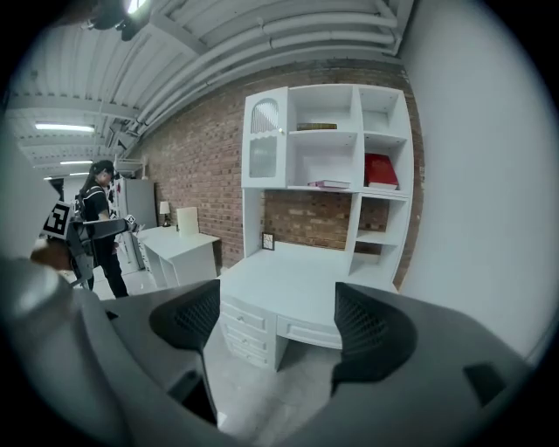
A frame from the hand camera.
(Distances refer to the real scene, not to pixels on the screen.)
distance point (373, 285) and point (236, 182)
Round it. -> 135 cm
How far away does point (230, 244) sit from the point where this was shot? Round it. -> 138 cm
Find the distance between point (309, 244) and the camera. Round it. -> 108 cm
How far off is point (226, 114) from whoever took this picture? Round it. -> 113 cm
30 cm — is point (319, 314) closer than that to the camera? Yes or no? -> no
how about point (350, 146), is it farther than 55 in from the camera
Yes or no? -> no
